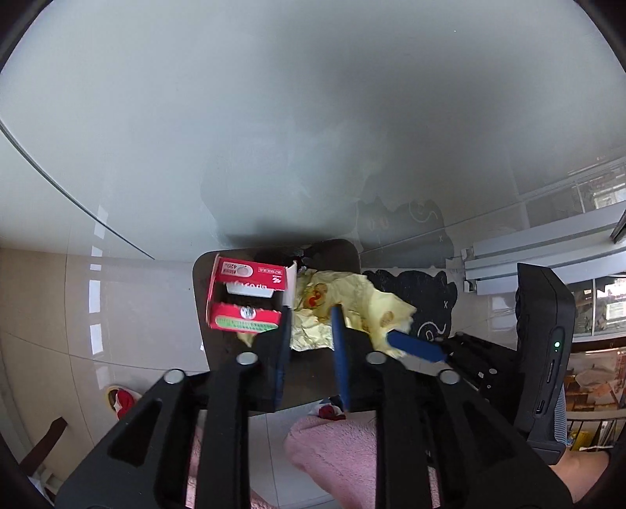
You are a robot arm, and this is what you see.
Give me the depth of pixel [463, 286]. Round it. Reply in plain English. It's roughly 96 centimeters from the lens.
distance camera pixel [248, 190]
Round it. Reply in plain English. Approximately 16 centimeters.
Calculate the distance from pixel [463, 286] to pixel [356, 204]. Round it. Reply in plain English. Looks like 103 centimeters.
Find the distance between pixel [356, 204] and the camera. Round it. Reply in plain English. Maybe 19 centimeters.
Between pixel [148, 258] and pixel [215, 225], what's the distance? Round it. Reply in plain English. Somewhere around 33 centimeters.
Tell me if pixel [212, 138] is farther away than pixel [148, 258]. No.
